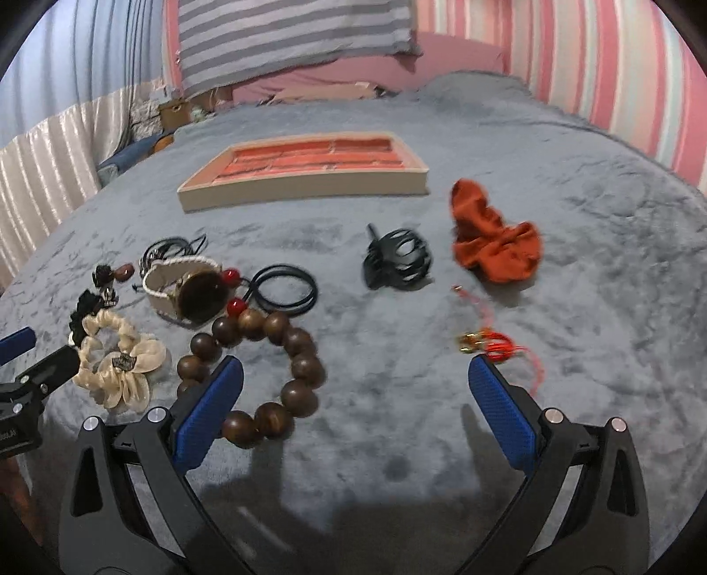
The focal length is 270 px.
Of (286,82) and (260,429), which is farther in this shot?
(286,82)

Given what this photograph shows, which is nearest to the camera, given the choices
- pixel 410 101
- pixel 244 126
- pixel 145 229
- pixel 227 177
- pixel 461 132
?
pixel 145 229

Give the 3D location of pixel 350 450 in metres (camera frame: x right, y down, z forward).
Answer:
(-0.002, 0.087, 0.122)

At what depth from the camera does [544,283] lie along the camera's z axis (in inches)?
8.17

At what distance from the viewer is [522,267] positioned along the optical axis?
176 millimetres

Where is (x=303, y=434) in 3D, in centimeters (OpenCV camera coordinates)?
(-2.7, 8.2, 12.8)

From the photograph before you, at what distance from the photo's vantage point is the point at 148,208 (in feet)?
1.142

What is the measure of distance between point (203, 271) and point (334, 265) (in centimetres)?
10.5

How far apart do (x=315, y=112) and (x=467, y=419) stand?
1.121 meters

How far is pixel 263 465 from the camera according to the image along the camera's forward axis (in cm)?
11.2

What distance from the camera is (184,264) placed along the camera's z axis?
0.203 metres

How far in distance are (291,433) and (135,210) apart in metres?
0.461

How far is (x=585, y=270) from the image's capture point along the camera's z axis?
213mm

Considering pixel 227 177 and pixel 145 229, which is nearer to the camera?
pixel 145 229

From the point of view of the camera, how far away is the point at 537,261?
0.190 metres

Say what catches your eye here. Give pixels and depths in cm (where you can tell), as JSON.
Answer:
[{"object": "rust scrunchie", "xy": [494, 247], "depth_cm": 19.3}, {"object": "red charm", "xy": [491, 345], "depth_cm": 16.2}, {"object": "beige tray", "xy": [305, 190], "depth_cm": 31.3}, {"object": "wooden bead bracelet", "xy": [264, 371]}, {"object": "white-strapped watch", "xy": [185, 291], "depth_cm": 16.4}]

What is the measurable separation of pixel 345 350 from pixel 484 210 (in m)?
0.159

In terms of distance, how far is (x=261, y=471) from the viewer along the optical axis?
11.0 cm
